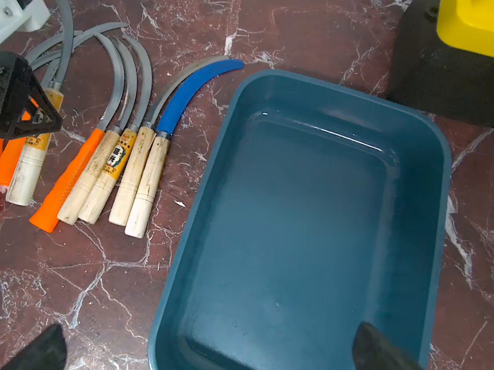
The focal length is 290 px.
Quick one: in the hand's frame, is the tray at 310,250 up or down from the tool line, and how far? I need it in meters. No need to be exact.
0.15 m down
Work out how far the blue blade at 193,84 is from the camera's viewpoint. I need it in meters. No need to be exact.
0.43 m
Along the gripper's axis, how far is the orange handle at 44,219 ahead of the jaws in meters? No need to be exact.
0.24 m
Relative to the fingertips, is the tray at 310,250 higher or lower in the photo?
higher
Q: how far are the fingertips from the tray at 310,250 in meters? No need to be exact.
0.30 m
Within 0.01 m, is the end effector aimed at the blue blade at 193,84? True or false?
false
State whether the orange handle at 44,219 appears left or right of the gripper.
left
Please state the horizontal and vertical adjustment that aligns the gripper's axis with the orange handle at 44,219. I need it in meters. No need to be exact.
0.21 m to the left / 0.13 m down
